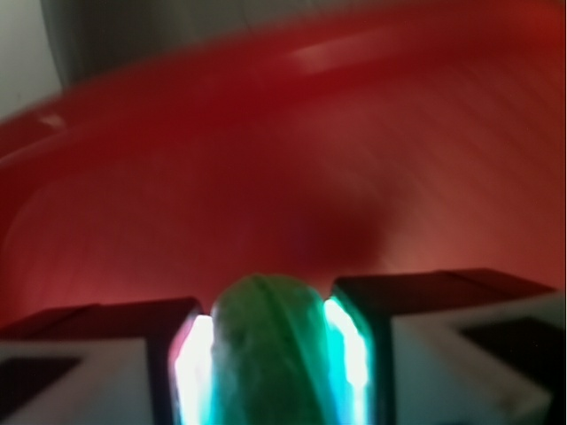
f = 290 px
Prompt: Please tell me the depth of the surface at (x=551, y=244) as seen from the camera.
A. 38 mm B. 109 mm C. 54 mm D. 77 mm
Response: B. 109 mm

